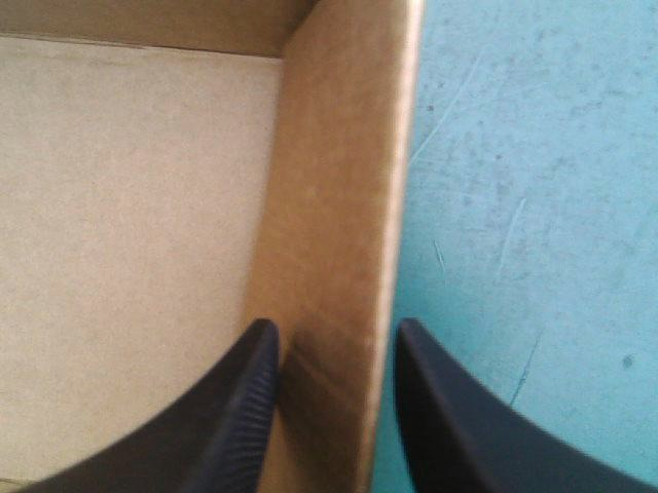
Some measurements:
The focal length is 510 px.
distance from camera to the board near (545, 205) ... 0.189 m
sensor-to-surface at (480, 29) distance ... 0.194 m
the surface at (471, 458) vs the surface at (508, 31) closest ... The surface at (471, 458)
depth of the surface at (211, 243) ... 0.200 m
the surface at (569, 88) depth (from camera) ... 0.190 m
